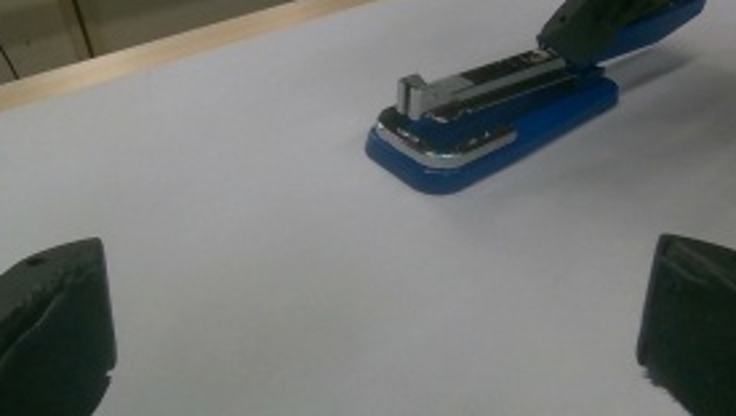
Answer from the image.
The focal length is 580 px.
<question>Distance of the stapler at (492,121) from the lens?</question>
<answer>272 mm</answer>
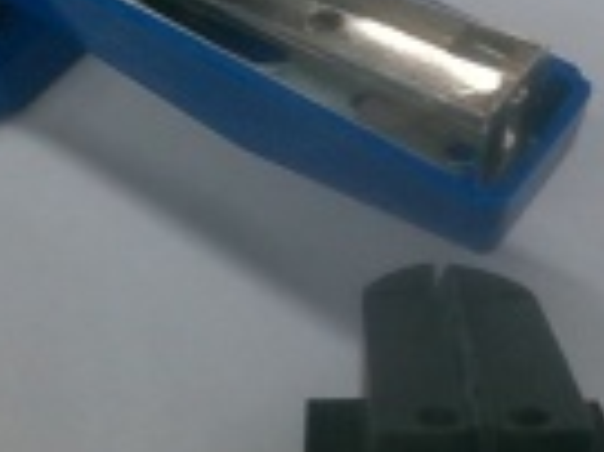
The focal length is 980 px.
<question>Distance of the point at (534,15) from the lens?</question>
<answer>173 mm</answer>
